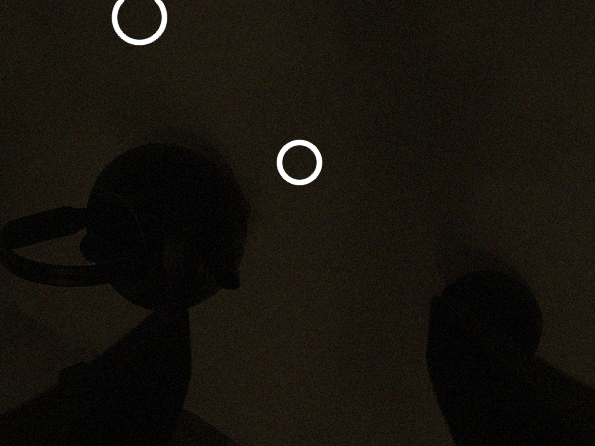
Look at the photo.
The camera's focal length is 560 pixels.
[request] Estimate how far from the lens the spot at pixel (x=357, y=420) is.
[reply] about 39.5 centimetres
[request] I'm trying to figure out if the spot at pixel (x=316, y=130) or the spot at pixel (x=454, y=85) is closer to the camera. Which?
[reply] the spot at pixel (x=454, y=85)
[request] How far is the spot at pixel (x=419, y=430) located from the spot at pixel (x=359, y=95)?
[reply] about 21.8 centimetres
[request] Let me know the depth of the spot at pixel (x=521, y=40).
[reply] about 28.3 centimetres
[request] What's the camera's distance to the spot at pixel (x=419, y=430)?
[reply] about 36.7 centimetres
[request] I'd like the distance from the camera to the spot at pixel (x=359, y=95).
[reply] about 34.1 centimetres
